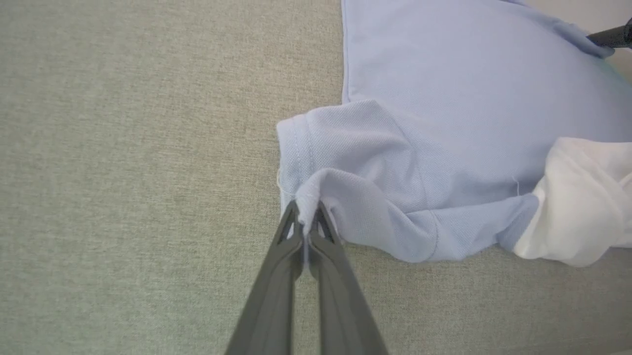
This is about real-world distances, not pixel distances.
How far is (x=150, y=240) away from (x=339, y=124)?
5.02 inches

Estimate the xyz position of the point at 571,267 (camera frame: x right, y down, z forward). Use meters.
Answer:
(0.206, 0.078, 0.181)

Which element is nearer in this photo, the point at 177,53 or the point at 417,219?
the point at 417,219

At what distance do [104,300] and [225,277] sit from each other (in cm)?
6.7

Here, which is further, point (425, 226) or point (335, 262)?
point (425, 226)

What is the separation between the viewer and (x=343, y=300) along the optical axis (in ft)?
0.195

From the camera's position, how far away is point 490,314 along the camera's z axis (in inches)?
6.52

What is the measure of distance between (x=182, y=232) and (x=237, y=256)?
3.4 centimetres

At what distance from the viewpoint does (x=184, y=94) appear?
15.9 cm

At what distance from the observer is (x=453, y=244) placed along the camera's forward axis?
0.148 meters

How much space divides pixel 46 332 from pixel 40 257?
4.1cm

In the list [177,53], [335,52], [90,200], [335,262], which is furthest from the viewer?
[335,52]

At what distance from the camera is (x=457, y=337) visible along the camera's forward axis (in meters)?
0.160

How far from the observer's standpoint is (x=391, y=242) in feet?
0.444

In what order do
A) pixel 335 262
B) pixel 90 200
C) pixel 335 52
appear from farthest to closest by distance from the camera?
1. pixel 335 52
2. pixel 90 200
3. pixel 335 262

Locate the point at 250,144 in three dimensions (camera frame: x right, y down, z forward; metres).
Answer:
(-0.040, -0.017, 0.157)

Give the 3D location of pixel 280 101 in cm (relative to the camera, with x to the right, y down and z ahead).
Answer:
(-2.3, -4.8, 16.9)

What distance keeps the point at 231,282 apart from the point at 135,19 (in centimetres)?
20.2

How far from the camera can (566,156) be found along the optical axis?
5.87 inches

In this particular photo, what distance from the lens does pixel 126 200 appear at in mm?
139

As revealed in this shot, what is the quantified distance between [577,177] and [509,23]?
182mm

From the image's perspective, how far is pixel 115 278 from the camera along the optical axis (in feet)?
0.432
